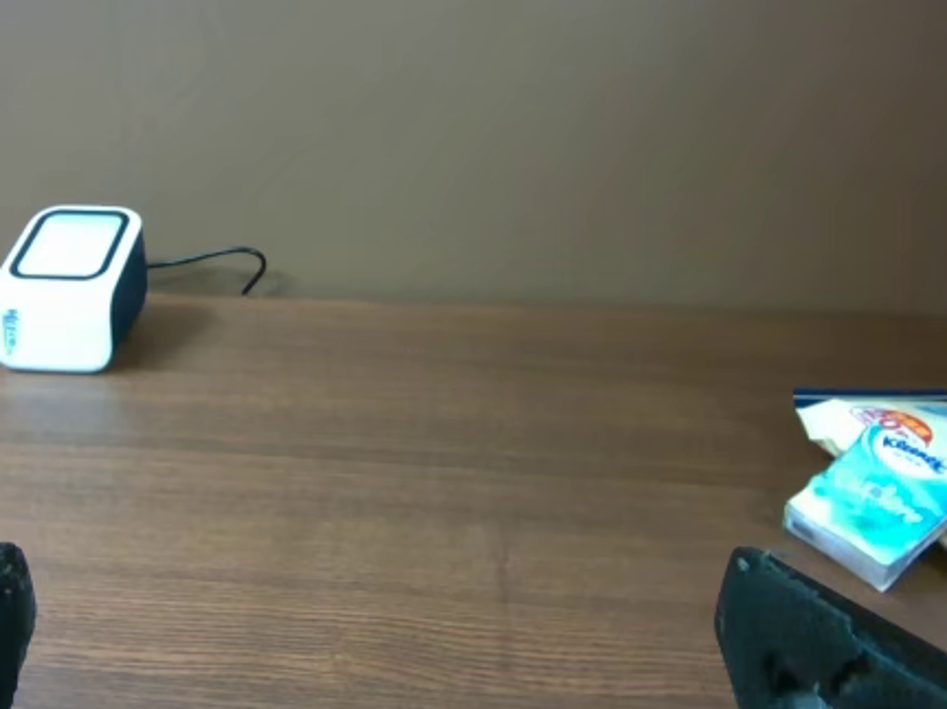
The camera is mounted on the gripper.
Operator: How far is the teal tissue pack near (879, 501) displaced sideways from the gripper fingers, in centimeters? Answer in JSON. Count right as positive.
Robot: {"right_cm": 24.7}
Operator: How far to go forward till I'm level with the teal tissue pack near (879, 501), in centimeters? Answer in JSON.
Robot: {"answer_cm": 21.0}
